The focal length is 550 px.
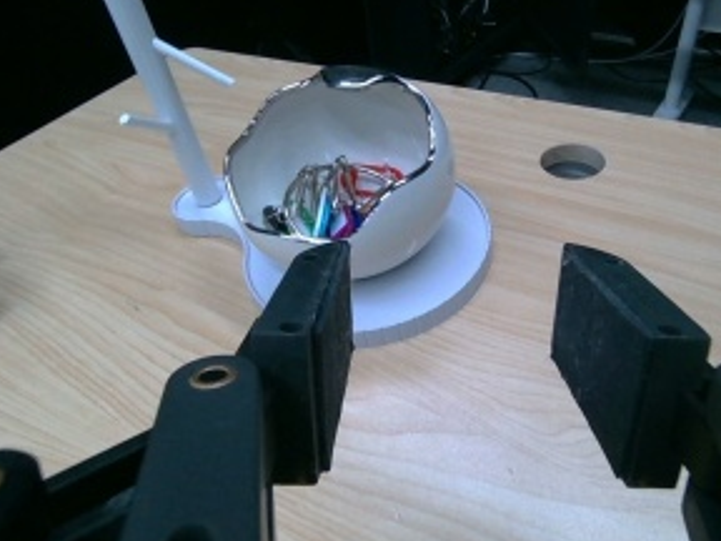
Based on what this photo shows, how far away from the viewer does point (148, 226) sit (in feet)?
1.482

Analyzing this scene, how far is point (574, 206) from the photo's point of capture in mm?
375

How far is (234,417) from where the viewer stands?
6.4 cm

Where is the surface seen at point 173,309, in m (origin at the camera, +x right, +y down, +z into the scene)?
(-0.124, 0.026, 0.377)

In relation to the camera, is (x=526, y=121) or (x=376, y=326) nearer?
(x=376, y=326)

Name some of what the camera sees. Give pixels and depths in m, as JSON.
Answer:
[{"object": "small clips", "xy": [334, 194], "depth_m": 0.371}]

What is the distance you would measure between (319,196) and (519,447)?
20.2cm

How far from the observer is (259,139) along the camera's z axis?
1.162 ft

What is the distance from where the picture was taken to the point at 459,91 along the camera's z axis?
524mm

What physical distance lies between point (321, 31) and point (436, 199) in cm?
150.7

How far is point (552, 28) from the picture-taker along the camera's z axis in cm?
164.7

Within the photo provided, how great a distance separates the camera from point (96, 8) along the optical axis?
3.421 feet

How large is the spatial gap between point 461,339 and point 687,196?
0.654 feet

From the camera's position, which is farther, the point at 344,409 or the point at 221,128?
the point at 221,128

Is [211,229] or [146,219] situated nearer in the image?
[211,229]

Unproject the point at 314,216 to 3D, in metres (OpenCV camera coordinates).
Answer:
(-0.029, -0.035, 0.359)

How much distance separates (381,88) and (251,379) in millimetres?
285

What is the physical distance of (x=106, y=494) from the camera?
2.71 inches
